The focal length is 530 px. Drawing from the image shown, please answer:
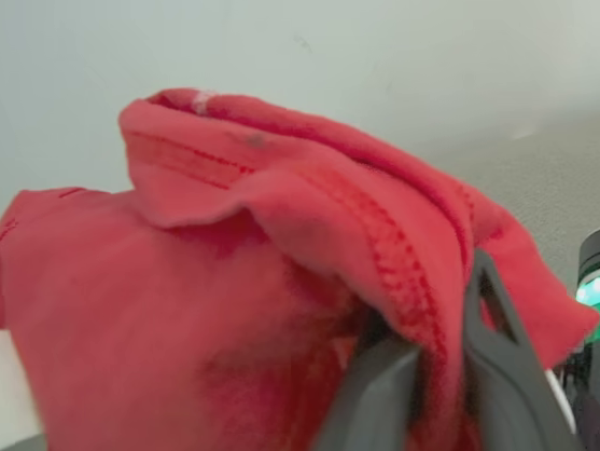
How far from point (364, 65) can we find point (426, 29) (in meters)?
0.127

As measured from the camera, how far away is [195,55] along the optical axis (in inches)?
26.36

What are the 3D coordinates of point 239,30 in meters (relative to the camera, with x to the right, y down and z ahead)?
(-0.071, -0.240, 0.679)

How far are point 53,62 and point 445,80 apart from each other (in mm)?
586

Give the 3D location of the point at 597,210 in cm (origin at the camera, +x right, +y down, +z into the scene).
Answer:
(36.8, -1.8, 59.4)

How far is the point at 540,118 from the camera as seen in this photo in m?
1.110

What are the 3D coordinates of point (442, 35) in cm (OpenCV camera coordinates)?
(23.2, -31.7, 84.3)

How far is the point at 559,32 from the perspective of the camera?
0.991 metres

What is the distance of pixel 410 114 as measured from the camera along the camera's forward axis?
2.940 feet

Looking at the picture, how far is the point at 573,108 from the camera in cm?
116.6

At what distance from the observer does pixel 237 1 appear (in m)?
0.658

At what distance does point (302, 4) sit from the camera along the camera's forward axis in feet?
2.297

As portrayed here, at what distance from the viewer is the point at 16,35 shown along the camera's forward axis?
1.885 ft

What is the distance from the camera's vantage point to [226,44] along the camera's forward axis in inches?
26.76

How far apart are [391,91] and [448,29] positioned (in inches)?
5.69
